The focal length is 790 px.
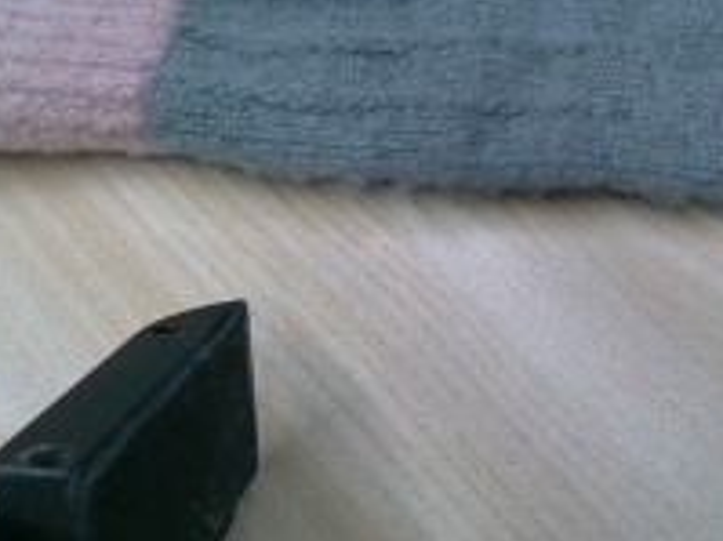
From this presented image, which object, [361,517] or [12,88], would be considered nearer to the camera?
[361,517]

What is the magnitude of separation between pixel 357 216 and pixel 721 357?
5.8 cm

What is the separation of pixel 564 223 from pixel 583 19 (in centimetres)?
3.6

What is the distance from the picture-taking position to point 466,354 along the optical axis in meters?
0.11

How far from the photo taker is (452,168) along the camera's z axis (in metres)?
0.12

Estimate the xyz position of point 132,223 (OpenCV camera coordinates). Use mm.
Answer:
(-35, -7, 130)

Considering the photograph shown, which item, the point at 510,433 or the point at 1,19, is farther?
the point at 1,19

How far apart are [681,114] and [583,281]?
31 mm

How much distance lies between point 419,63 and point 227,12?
34 millimetres

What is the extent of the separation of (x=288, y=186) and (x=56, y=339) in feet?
0.13

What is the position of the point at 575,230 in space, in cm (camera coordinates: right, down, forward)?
(3.3, -0.6, 11.8)

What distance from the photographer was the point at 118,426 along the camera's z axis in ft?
0.23

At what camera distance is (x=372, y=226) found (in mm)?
124

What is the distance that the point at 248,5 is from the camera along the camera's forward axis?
136mm

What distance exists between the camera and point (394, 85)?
0.12 metres

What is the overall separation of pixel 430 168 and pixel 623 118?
3.1 centimetres

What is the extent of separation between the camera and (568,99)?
120 mm

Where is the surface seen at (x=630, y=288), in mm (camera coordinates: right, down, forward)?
(40, 3, 112)

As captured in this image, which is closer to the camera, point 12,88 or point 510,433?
point 510,433

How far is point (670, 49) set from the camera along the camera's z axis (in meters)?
0.12

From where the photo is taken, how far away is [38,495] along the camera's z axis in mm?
63
